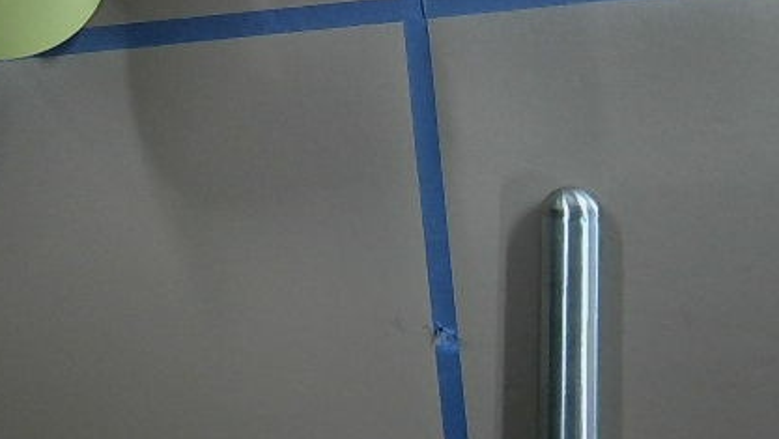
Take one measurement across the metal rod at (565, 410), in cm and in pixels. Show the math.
Real size: about 2.1 cm
Endpoints: (542, 410), (596, 411)
Apparent size = sqrt((596 - 542)^2 + (411 - 410)^2) = 54 px
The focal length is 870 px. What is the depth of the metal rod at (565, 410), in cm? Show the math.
Distance = focal length * real size / apparent size = 870 * 2.1 / 54 = 33.8 cm
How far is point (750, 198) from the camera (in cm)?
35.5
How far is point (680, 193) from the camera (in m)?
0.354
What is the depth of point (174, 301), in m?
0.350
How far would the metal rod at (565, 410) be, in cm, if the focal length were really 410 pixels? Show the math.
Distance = focal length * real size / apparent size = 410 * 2.1 / 54 = 15.9 cm
